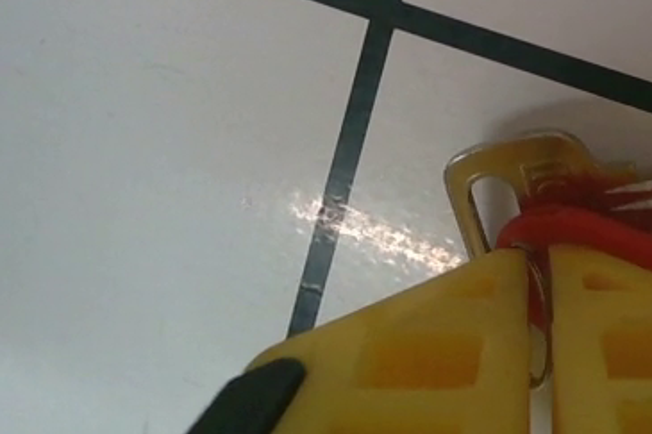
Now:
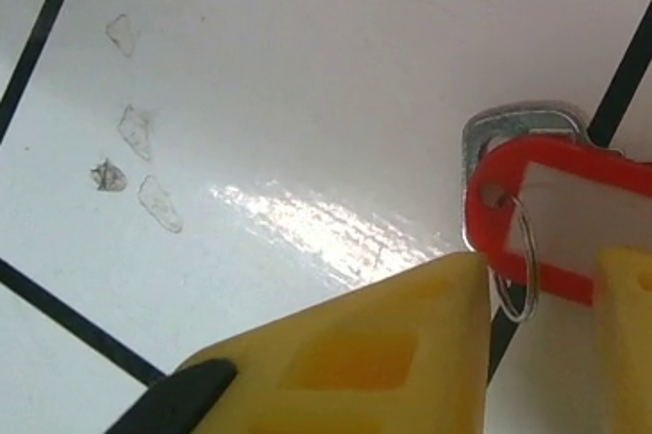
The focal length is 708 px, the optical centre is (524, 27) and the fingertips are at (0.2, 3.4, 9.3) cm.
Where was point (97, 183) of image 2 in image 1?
out of view
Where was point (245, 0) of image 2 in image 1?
out of view
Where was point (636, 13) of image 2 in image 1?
[353, 51]
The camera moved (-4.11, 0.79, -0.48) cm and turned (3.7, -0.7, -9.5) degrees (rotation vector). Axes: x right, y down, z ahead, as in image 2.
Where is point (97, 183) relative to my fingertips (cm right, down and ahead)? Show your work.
Same point in image 1: out of view, so can't triangulate
Depth ≈ 12.5 cm
Right of the camera = (x - centre x) * depth / focal length = (97 - 524) * 12.5 / 708 = -7.5 cm
Down from the camera = (y - centre y) * depth / focal length = (183 - 27) * 12.5 / 708 = 2.8 cm
Offset = (right, down, depth) - fingertips = (-7.5, 2.8, 12.5) - (0.2, 3.4, 9.3) = (-7.7, -0.6, 3.2) cm
Is that point where the fingertips would close? no
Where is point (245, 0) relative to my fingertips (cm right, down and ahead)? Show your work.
Same point in image 1: out of view, so can't triangulate
Depth ≈ 12.1 cm
Right of the camera = (x - centre x) * depth / focal length = (245 - 524) * 12.1 / 708 = -4.8 cm
Down from the camera = (y - centre y) * depth / focal length = (0 - 27) * 12.1 / 708 = -0.5 cm
Offset = (right, down, depth) - fingertips = (-4.8, -0.5, 12.1) - (0.2, 3.4, 9.3) = (-5.0, -3.9, 2.8) cm
Is that point where the fingertips would close? no
